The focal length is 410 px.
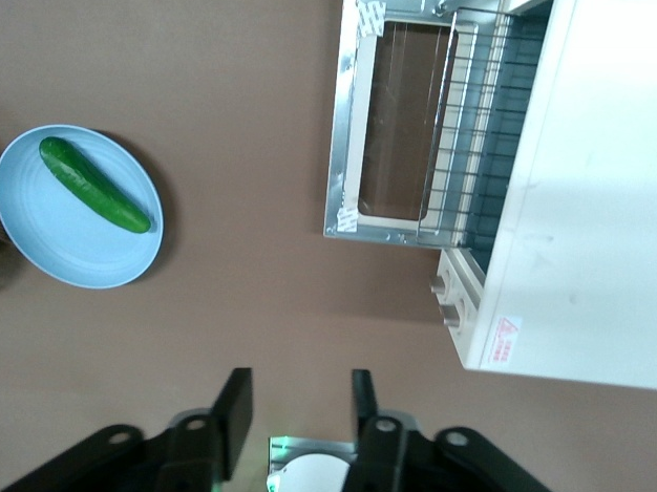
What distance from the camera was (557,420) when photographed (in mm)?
660

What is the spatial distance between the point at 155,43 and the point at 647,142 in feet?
1.680

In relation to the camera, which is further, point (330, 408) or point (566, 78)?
point (330, 408)

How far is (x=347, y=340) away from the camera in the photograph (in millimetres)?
624

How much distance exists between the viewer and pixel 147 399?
2.248 feet

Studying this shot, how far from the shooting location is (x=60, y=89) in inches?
20.00

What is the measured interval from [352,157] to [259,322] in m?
0.292

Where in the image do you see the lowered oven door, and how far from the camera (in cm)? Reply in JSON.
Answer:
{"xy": [344, 140], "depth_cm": 48.0}

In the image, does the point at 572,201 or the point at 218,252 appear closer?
the point at 572,201

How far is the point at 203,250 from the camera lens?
580 millimetres

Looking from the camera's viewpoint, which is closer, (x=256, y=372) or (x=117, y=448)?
(x=117, y=448)

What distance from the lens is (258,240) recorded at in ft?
1.874

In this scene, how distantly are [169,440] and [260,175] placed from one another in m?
0.462

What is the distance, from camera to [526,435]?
676 mm

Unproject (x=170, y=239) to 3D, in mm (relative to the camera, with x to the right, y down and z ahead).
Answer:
(-225, -9, 577)

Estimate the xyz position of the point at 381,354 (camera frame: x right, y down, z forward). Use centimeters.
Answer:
(8.3, 16.9, 63.0)

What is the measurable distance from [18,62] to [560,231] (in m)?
0.636

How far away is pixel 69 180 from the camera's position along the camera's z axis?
0.508m

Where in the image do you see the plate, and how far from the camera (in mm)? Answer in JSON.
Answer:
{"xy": [57, 239], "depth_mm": 576}
